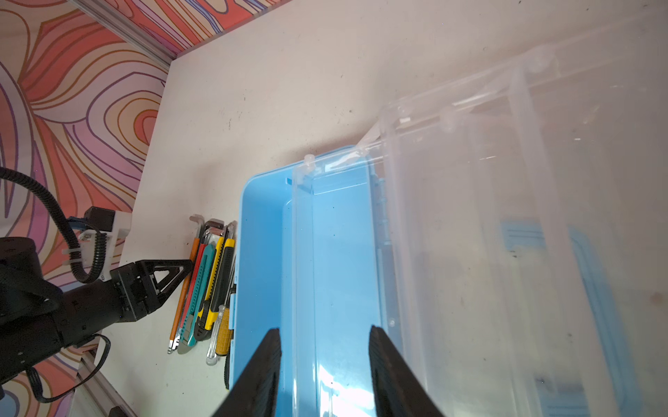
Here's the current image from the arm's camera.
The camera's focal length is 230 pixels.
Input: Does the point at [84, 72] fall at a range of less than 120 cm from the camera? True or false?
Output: true
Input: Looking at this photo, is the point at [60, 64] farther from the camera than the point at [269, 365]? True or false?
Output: true
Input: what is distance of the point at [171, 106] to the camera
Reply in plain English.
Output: Approximately 57.6 cm.
